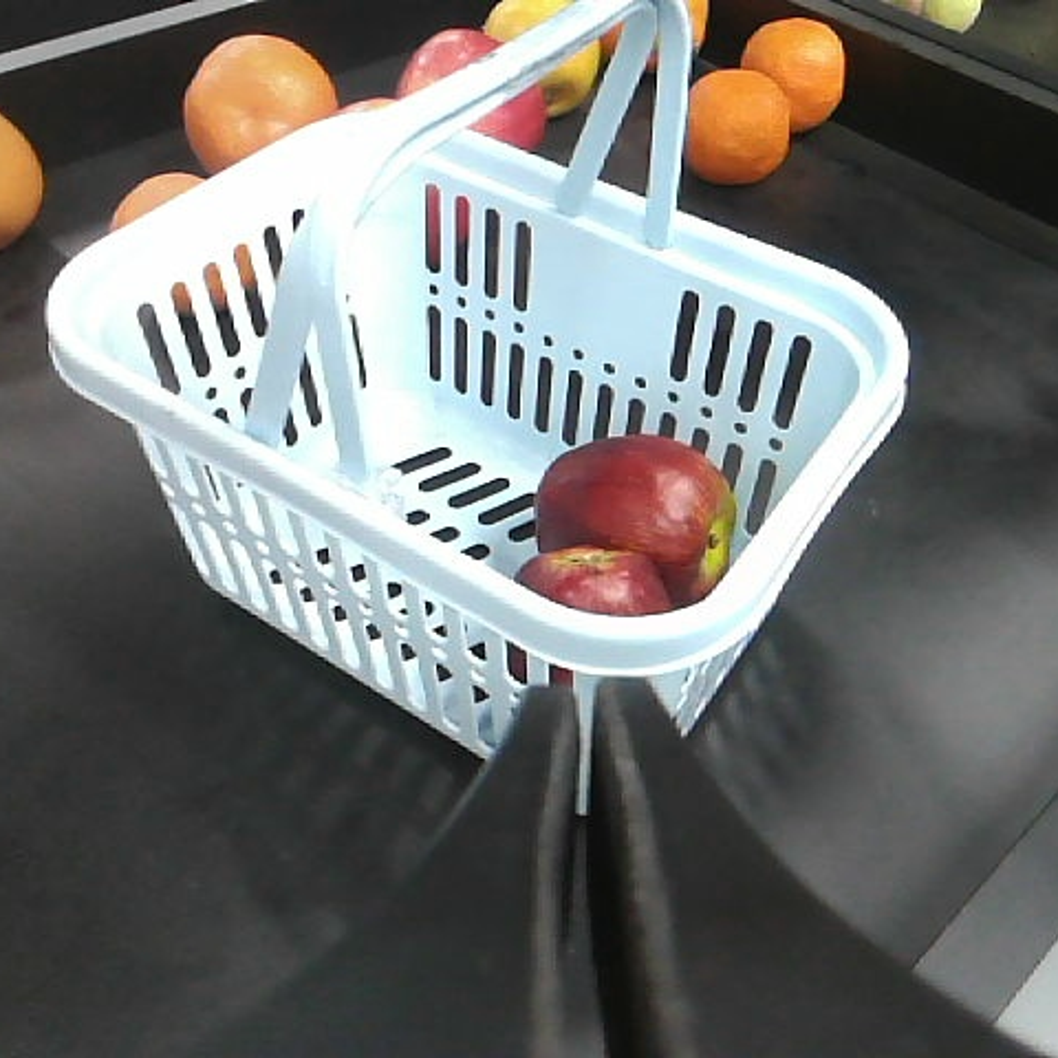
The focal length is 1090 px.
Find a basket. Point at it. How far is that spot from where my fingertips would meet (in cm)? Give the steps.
Where the fingertips would meet: pixel (585, 760), depth: about 12.0 cm
Basket: pixel (373, 314), depth: about 52.3 cm
Forward = object depth - fingertip depth = 52.3 - 12.0 = 40.3 cm
Right of the fingertips: about -10.1 cm
Down from the fingertips: about -11.4 cm
Total distance = sqrt(forward^2 + right^2 + down^2) = sqrt(40.3^2 + (-10.1)^2 + (-11.4)^2) = 43.1 cm
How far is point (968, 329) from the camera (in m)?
0.639
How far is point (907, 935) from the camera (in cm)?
38.7
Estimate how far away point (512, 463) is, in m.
0.538
